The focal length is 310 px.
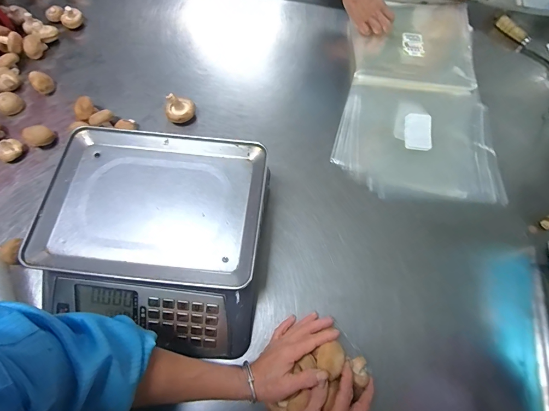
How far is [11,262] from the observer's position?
511mm

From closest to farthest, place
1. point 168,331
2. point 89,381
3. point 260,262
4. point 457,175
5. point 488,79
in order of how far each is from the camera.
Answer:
point 89,381 < point 168,331 < point 260,262 < point 457,175 < point 488,79

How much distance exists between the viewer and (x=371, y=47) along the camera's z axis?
76.6cm

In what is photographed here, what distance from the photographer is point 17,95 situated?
2.133 feet

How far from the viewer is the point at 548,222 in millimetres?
580

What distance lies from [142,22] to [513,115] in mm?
905

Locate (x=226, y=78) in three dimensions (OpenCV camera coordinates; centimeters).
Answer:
(-11.2, -29.4, 72.2)

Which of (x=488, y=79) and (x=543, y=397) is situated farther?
(x=488, y=79)

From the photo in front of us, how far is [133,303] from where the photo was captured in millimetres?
468

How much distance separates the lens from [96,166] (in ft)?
1.659

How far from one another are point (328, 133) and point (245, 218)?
302mm

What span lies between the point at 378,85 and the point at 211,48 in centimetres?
40.1

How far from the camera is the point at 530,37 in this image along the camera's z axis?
764 mm

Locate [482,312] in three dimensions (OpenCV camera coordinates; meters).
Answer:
(0.380, 0.196, 0.567)

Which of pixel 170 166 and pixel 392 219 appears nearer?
pixel 170 166

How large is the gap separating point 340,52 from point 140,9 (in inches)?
20.22

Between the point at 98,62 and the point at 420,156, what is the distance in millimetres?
748

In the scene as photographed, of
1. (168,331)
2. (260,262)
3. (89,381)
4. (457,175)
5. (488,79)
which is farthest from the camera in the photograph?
(488,79)

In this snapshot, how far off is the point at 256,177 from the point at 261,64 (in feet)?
1.236

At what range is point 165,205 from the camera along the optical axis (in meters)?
0.490

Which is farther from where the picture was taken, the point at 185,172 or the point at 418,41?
the point at 418,41

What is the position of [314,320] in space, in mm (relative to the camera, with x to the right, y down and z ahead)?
(63, 183, 494)

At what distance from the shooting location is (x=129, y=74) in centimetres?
71.2
